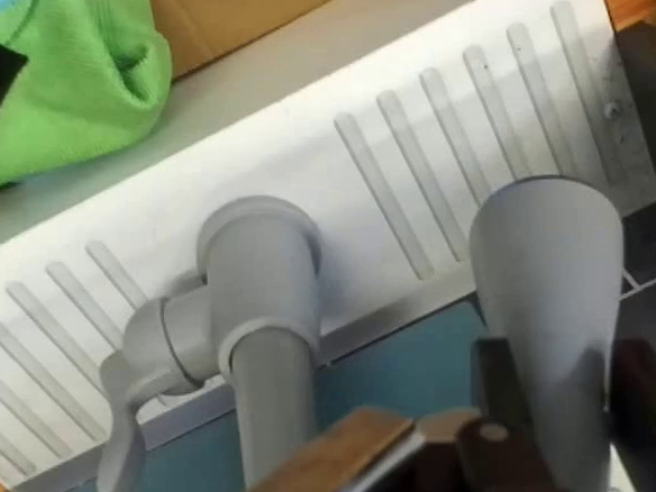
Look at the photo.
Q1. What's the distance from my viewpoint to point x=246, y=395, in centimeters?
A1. ~26.6 cm

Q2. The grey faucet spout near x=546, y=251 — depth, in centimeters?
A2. ~17.3 cm

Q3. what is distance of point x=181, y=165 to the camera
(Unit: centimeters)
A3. ~33.1 cm

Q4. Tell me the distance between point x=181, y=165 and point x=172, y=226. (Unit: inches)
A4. ~1.0 in

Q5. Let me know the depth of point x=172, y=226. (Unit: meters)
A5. ~0.342 m

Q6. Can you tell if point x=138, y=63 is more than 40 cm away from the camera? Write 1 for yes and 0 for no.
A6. 0

